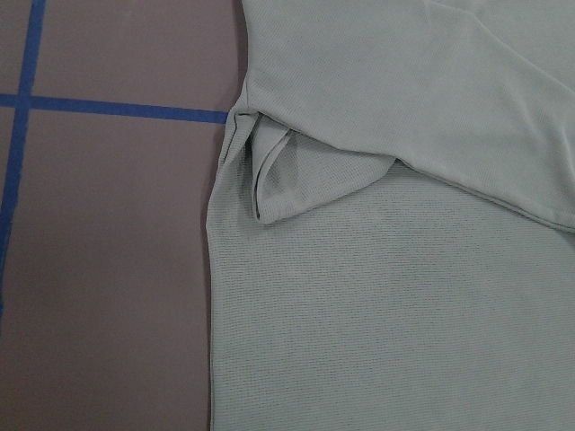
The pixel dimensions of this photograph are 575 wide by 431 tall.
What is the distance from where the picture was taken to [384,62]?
36.3 centimetres

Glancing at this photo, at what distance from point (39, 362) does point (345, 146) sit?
26.4 cm

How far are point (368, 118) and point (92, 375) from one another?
27.9 cm

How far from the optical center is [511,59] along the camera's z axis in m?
0.391

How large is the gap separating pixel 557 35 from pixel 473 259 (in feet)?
0.835

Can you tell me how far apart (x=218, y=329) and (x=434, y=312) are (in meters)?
0.167

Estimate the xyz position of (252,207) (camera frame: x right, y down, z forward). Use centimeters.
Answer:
(-2.7, -0.8, 31.4)

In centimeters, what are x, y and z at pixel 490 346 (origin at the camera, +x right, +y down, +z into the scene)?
(16.0, 10.2, 33.1)

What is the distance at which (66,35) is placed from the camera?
314 millimetres

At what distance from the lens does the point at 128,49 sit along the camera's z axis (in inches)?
12.66

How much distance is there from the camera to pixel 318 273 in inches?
12.39

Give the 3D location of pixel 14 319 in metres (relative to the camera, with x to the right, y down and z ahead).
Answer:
(-0.178, 0.066, 0.271)

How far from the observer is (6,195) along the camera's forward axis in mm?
285

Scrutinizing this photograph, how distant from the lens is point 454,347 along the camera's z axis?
32.4 centimetres

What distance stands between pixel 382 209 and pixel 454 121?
0.347 ft

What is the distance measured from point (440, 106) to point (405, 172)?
7.0 centimetres

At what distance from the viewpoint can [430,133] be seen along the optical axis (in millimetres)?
354

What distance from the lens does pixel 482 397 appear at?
0.321 m

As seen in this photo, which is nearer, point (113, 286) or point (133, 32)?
point (113, 286)

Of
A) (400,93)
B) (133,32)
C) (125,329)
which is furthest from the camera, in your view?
(400,93)

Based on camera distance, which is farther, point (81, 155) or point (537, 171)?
point (537, 171)

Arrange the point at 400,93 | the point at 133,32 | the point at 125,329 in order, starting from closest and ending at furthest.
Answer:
1. the point at 125,329
2. the point at 133,32
3. the point at 400,93

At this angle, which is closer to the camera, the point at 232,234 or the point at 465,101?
the point at 232,234
